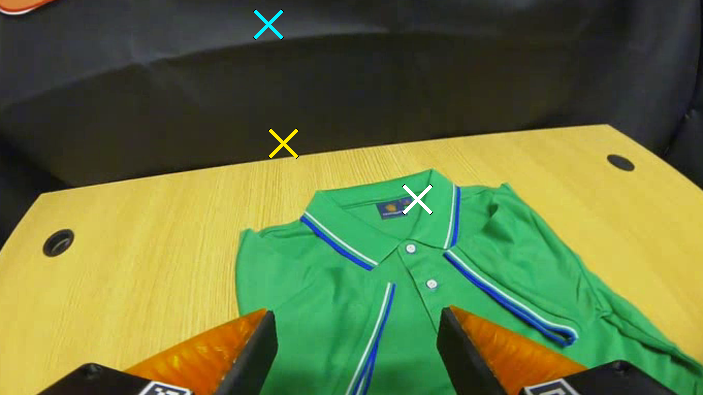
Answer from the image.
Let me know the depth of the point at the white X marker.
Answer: 345 mm
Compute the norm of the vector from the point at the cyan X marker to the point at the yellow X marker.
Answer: 184 mm
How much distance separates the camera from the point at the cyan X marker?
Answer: 329 mm
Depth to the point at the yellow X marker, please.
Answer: 440 mm
